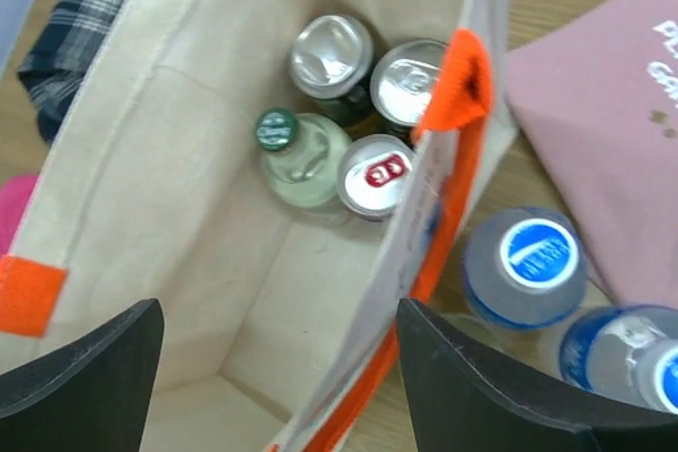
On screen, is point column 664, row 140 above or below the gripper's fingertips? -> Above
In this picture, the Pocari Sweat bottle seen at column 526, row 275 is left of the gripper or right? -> Right
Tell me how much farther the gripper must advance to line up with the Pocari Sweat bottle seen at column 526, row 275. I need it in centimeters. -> Approximately 4.6 centimeters
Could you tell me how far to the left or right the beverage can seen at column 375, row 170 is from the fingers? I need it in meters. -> Right: 0.055 meters
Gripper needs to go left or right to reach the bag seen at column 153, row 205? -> Left
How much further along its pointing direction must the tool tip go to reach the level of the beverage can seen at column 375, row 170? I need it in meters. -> Approximately 0.157 meters
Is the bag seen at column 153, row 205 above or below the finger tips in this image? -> Above
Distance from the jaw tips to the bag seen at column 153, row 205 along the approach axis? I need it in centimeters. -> Approximately 13.3 centimeters
